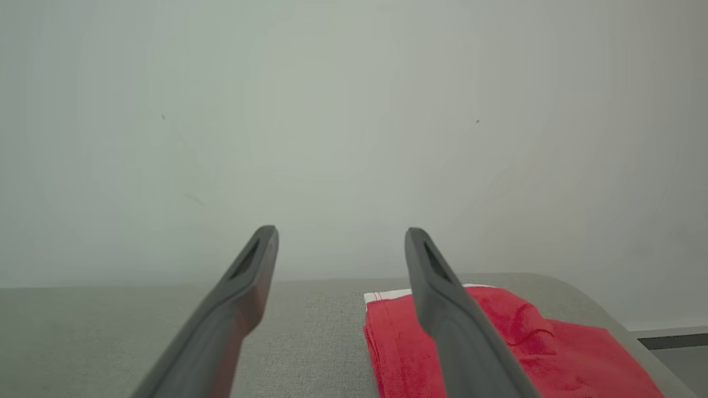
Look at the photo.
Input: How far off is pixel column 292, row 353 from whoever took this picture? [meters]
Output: 0.335 meters
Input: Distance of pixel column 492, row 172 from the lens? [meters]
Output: 0.606 meters
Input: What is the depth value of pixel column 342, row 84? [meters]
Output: 0.545 meters
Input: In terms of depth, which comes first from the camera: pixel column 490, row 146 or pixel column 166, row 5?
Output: pixel column 166, row 5
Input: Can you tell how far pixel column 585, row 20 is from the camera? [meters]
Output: 0.518 meters
